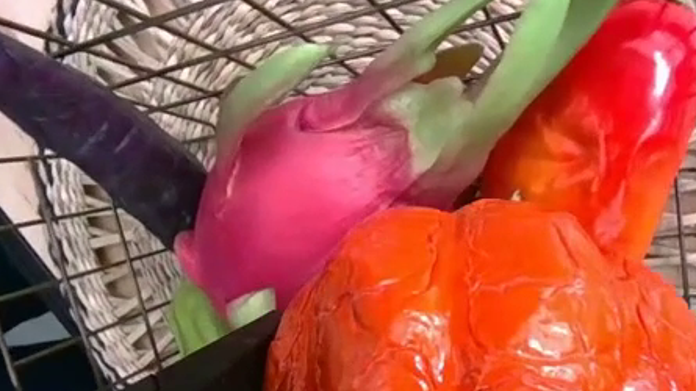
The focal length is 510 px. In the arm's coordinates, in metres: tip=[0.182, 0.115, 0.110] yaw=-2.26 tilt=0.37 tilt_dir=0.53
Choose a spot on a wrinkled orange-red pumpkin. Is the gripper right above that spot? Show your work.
Wrinkled orange-red pumpkin: pixel (484, 368)
Spot straight below the gripper: (471, 327)
Gap right in the picture ≈ 0.012 m
Gap up in the picture ≈ 0.011 m (measured in the arm's xy plane; from this camera angle, the point appears below the landing spot)
Picture right, in the arm's axes = (cos(yaw), sin(yaw)) = (cos(-2.26), sin(-2.26)) = (-0.636, -0.772)
Picture up, in the arm's axes = (-sin(yaw), cos(yaw)) = (0.772, -0.636)
Move = gap right × picture right + gap up × picture up = 0.012 × (-0.636, -0.772) + 0.011 × (0.772, -0.636) = (0.001, -0.016) m
Goal = tip + move = (0.182, 0.115) + (0.001, -0.016) = (0.183, 0.099) m
Distance to move = √(0.001² + (-0.016)²) = 0.016 m
Lined up (within 0.02 m)? 0.016 < 0.02, so yes
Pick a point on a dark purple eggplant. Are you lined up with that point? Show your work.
Dark purple eggplant: pixel (53, 108)
Spot straight below the gripper: (471, 327)
Gap right in the picture ≈ -0.128 m
Gap up in the picture ≈ 0.047 m
Picture right, in the arm's axes = (cos(yaw), sin(yaw)) = (cos(-2.26), sin(-2.26)) = (-0.636, -0.772)
Picture up, in the arm's axes = (-sin(yaw), cos(yaw)) = (0.772, -0.636)
Move = gap right × picture right + gap up × picture up = -0.128 × (-0.636, -0.772) + 0.047 × (0.772, -0.636) = (0.118, 0.069) m
Goal = tip + move = (0.182, 0.115) + (0.118, 0.069) = (0.300, 0.184) m
Distance to move = √(0.118² + 0.069²) = 0.137 m
Lined up (within 0.02 m)? 0.137 ≥ 0.02, so no
